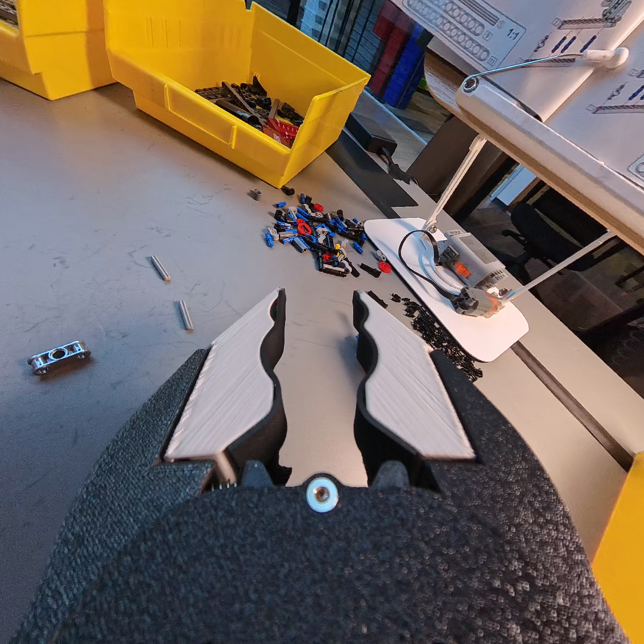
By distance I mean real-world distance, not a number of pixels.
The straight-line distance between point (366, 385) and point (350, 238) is 27.3 cm.
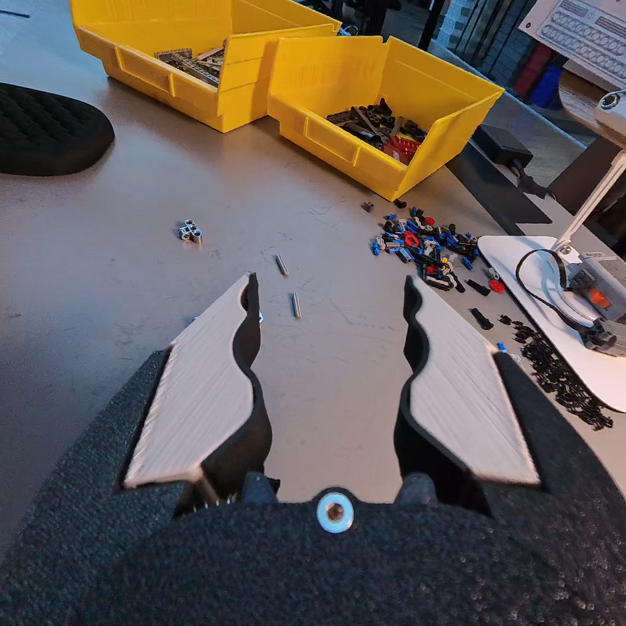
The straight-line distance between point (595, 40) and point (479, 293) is 22.0 cm.
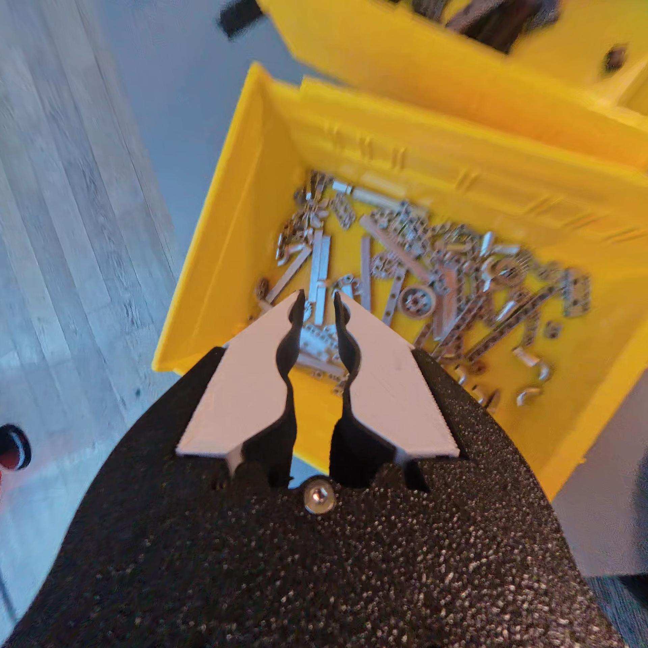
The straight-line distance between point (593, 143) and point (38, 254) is 182.6 cm.
